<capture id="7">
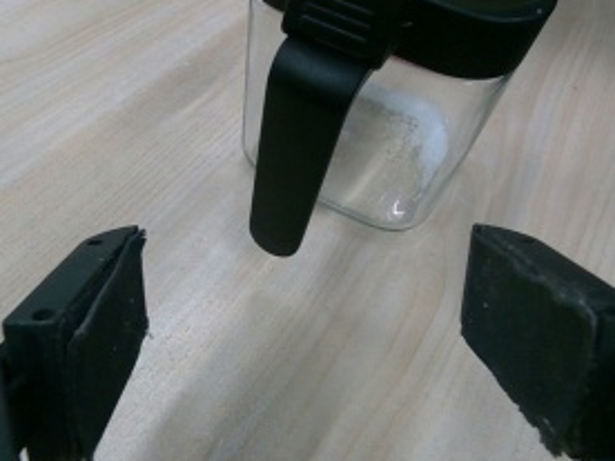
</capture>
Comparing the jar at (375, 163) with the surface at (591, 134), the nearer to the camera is the jar at (375, 163).
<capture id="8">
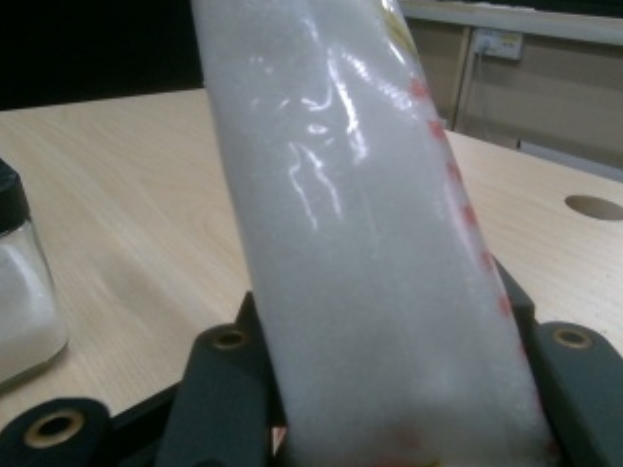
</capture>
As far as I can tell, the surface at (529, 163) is 18 inches from the camera.
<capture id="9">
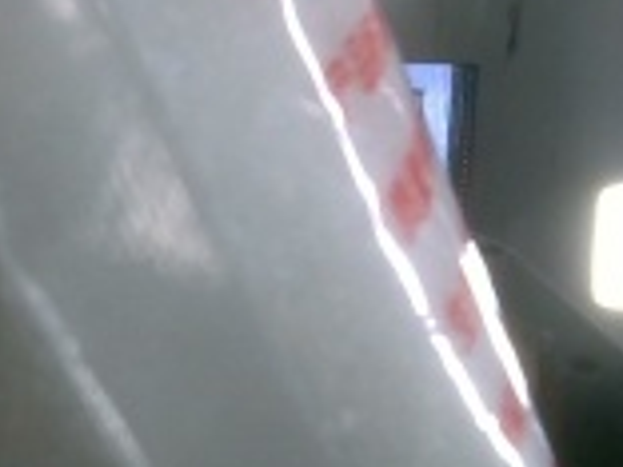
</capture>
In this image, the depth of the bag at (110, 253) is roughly 2 inches.
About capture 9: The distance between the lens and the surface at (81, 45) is 2 inches.
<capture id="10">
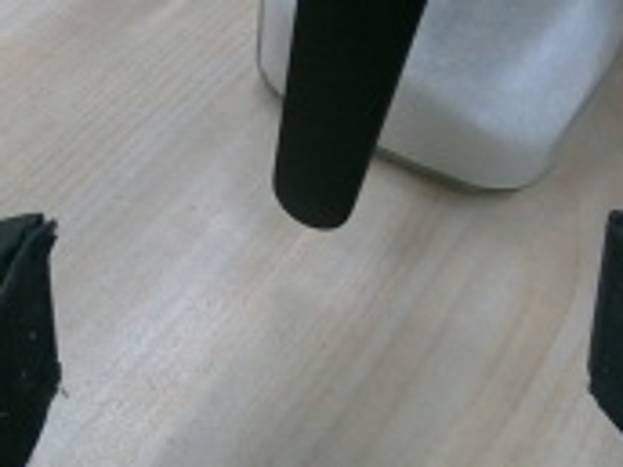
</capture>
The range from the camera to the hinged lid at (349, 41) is 4 inches.
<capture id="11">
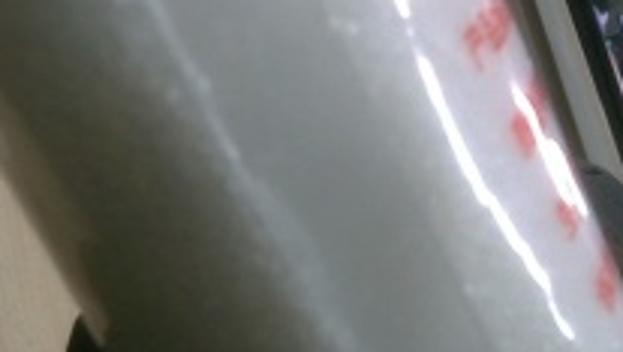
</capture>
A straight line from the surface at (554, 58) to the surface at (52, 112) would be 44 inches long.
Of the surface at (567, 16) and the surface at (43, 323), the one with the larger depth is the surface at (567, 16).
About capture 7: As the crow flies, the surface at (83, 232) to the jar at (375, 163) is 4 inches.
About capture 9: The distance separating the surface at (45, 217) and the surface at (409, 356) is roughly 1 inch.
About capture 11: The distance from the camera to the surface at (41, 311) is 8 inches.
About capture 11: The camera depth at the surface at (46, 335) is 8 inches.
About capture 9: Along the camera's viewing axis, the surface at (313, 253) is 2 inches out.
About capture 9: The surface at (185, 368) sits 2 inches from the camera.
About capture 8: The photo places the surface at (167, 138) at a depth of 18 inches.
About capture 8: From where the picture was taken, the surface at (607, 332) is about 9 inches away.
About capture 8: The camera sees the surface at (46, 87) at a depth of 27 inches.
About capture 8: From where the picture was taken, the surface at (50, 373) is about 8 inches away.
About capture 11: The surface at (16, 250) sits 8 inches from the camera.
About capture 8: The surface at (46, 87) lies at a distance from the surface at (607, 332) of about 30 inches.
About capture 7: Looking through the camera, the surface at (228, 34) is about 9 inches away.
